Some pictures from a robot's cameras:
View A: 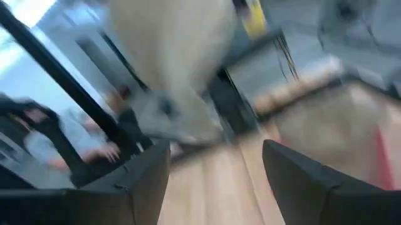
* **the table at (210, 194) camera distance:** 56.1 centimetres
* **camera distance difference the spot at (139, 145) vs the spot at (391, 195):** 66.3 centimetres
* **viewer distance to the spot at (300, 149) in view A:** 40.5 centimetres
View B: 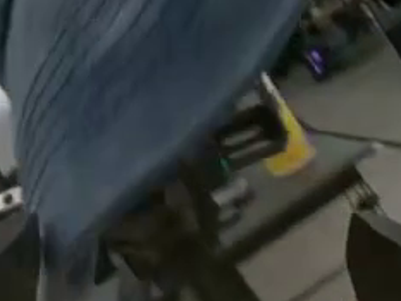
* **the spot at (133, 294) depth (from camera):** 132.9 centimetres
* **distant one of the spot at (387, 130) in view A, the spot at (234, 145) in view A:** the spot at (234, 145) in view A
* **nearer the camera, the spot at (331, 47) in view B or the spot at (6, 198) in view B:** the spot at (6, 198) in view B
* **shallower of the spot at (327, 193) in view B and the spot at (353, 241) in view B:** the spot at (353, 241) in view B
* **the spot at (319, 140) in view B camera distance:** 129.8 centimetres
